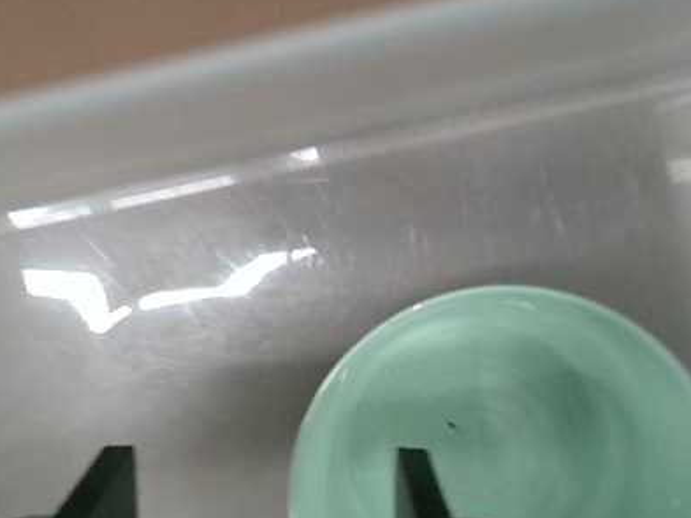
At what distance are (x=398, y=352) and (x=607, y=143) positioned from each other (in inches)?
3.93

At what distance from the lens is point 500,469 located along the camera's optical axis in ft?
0.785

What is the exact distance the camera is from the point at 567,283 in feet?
0.774

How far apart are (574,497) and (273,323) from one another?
0.394 ft

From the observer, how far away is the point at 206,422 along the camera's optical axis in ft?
0.781

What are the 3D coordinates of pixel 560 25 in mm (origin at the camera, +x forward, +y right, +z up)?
(158, 49, 54)

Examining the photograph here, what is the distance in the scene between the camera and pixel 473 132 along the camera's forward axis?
0.233 m

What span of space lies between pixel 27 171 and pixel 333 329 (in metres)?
0.110

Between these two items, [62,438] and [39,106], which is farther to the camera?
[62,438]

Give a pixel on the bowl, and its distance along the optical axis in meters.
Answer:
(510, 462), 0.239 meters

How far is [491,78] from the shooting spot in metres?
0.199

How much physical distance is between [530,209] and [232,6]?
124 millimetres

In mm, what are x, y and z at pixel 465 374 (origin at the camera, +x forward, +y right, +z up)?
(237, 41, -40)

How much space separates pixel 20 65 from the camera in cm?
23.3

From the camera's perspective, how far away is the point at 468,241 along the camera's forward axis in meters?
0.235

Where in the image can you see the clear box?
(268, 69)

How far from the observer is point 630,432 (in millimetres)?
224

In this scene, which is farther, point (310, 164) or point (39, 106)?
point (310, 164)
